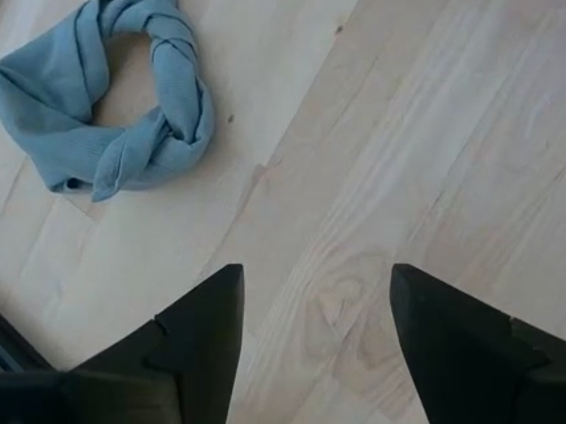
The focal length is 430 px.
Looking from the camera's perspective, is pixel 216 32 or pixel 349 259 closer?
pixel 349 259

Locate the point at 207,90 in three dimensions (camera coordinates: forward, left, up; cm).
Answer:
(26.4, 4.7, 7.5)

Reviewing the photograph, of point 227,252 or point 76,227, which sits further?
point 76,227

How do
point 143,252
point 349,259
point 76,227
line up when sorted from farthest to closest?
point 76,227 → point 143,252 → point 349,259

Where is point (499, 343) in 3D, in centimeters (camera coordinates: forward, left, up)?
(6.5, -3.3, -2.0)

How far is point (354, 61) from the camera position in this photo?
24.7cm

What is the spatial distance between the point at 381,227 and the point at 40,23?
1.015 feet

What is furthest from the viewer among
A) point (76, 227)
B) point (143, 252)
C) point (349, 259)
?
point (76, 227)

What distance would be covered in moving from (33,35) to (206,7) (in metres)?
0.158

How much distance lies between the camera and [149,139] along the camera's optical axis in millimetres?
248

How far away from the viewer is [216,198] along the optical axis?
276mm

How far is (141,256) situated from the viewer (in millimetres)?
294

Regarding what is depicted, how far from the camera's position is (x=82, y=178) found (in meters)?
0.275

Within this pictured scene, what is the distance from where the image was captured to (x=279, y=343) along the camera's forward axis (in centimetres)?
25.7

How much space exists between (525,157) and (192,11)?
0.224 meters

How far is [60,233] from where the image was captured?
1.054 feet

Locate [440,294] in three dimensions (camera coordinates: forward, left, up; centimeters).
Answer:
(8.5, -3.1, -1.6)

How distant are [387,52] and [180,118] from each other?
12.5cm

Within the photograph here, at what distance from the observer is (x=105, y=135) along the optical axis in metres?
0.268

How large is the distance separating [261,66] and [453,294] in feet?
0.710

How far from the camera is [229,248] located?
10.66 inches

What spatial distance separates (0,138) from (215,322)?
0.358 metres

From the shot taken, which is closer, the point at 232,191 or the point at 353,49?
the point at 353,49
